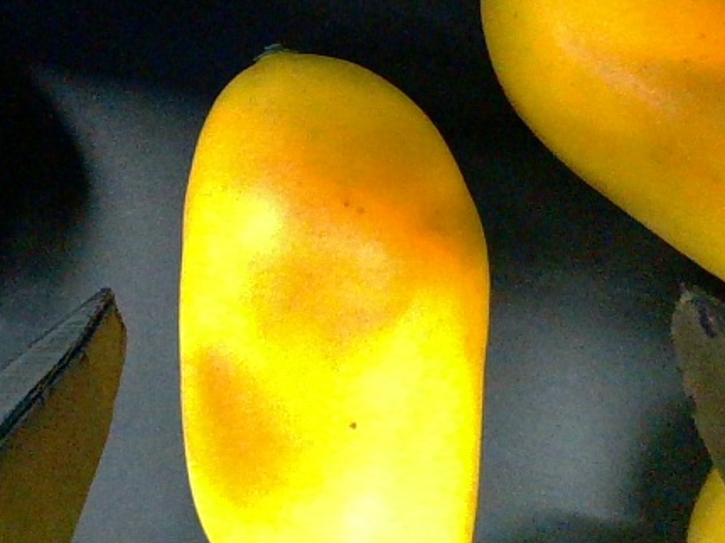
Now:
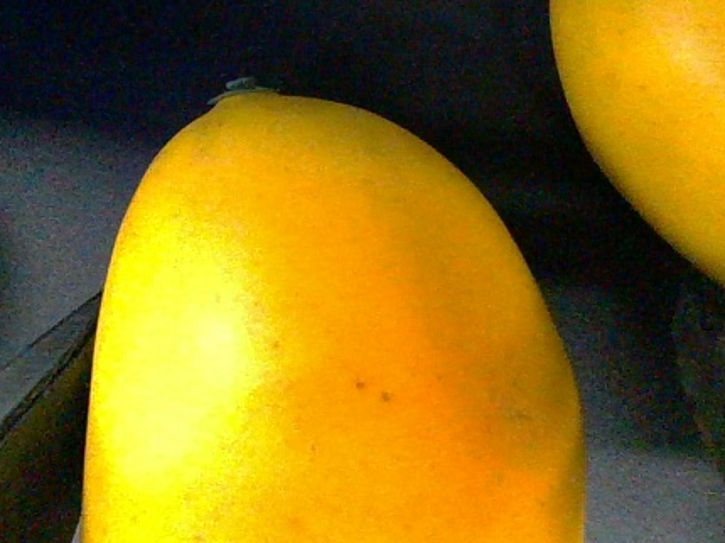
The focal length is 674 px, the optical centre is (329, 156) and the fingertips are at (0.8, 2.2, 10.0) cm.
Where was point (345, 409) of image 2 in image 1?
[337, 216]
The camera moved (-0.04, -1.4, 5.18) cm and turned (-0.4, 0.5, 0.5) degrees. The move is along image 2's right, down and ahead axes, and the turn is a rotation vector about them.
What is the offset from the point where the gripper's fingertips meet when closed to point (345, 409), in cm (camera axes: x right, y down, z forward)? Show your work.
Match in image 1: (337, 216)
Lens distortion: small
Corrected for the turn = (337, 216) rotated by (0.4, -0.5, -0.5) degrees = (332, 211)
Disparity in y = 211 − 409 = -198 px
Pixels from centre = 211 − 156 = 55 px
Depth = (focal length × move down − pixels from centre × move ahead) ÷ disparity = (674 × (-1.4) − 55 × 5.18) ÷ (-198) = (-943.6 − 284.9) ÷ (-198) = -1228.5 ÷ (-198) = 6.2 cm
Right of the camera = (x − centre x) × depth ÷ focal length = (345 − 329) × 6.2 ÷ 674 = 0.1 cm
Down from the camera = (y − centre y) × depth ÷ focal length = (409 − 156) × 6.2 ÷ 674 = 2.3 cm
Offset = (right, down, depth) − fingertips = (0.1, 2.3, 6.2) − (0.8, 2.2, 10.0) = (-0.7, 0.1, -3.8) cm
Would closing now pinch that exact spot? no
